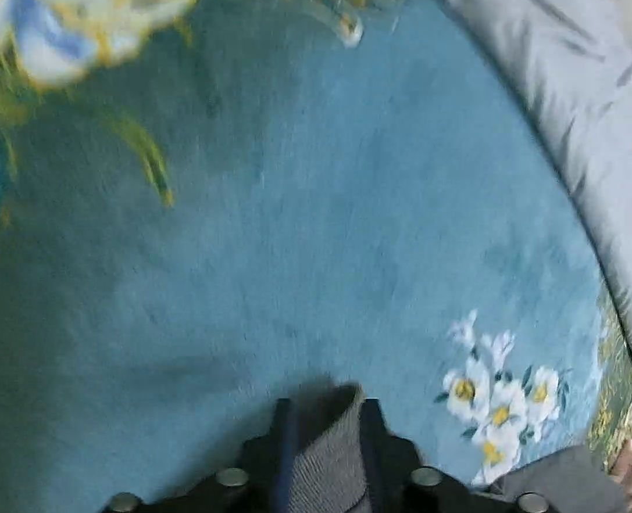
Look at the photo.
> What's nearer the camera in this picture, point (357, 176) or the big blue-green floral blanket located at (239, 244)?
the big blue-green floral blanket located at (239, 244)
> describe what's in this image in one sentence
A gripper with dark jaws is over a blue-green floral fabric, with a patterned grey piece of cloth between the jaws and plain light grey fabric at the upper right.
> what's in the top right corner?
light grey, wrinkled fabric
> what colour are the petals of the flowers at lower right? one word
White
